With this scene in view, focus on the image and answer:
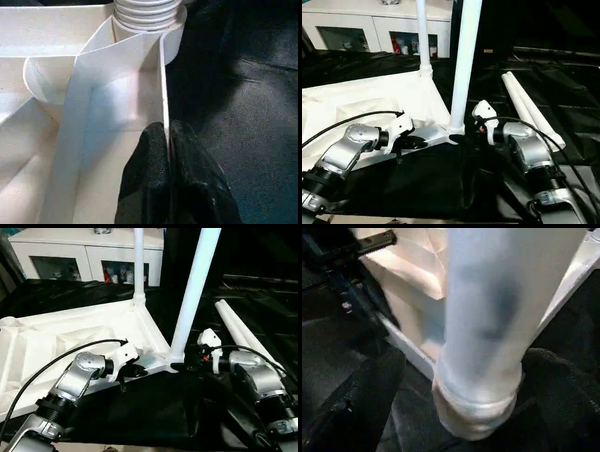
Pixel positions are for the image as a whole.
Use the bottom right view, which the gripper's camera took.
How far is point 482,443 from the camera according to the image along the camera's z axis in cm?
14.8

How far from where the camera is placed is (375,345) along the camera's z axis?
21.6cm

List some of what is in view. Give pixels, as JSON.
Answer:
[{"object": "leg", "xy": [489, 321]}]

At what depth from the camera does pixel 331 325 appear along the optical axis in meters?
0.236

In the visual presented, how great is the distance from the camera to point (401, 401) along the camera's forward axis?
171 millimetres

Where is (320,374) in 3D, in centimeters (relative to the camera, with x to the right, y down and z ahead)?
(-13.5, 3.3, 18.9)

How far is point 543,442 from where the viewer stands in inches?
5.88

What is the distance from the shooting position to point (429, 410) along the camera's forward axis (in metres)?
0.164

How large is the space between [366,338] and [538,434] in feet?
0.679

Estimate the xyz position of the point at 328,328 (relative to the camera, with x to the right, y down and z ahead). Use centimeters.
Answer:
(-15.6, -1.7, 23.2)

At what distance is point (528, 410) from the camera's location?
166 mm

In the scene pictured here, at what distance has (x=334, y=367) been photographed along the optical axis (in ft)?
0.640
